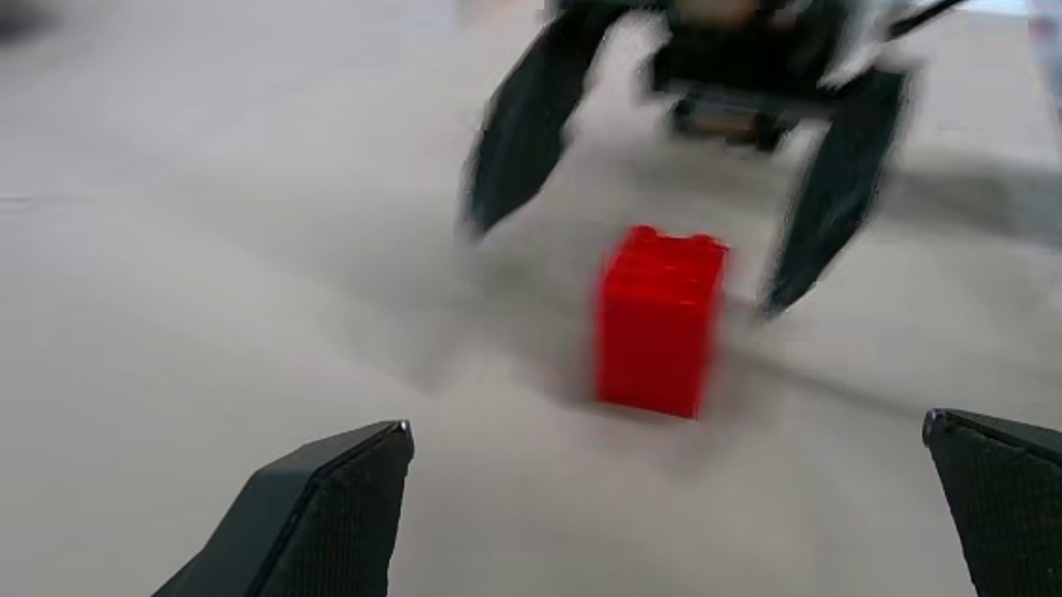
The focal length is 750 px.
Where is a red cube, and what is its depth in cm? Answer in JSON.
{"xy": [662, 284], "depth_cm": 18.6}
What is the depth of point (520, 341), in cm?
23.2
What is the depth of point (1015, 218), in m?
0.306
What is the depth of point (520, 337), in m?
0.233
